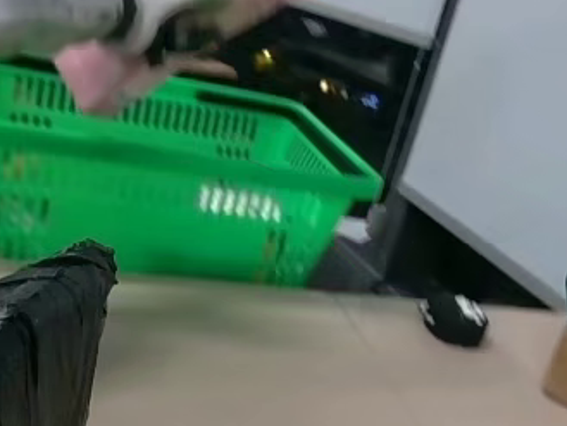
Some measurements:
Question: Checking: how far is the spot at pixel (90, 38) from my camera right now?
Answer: 40.1 centimeters

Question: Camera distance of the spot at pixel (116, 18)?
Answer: 40.6 centimeters

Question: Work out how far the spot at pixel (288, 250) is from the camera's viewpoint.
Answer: 66.6 centimeters

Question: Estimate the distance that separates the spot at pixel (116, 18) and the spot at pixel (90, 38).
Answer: 2.1 centimeters

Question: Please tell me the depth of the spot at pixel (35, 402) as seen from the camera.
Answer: 7.0 centimeters

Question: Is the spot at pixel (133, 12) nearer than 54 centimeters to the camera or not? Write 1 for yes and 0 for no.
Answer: 1

